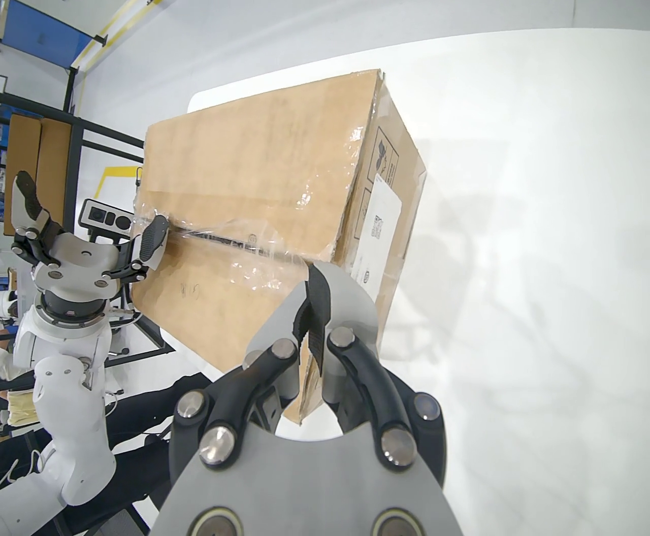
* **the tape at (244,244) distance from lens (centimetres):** 20.0
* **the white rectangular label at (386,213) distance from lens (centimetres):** 20.5
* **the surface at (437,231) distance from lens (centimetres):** 27.6
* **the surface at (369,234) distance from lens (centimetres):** 18.8
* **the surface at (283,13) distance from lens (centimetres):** 99.9
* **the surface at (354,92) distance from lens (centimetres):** 15.0
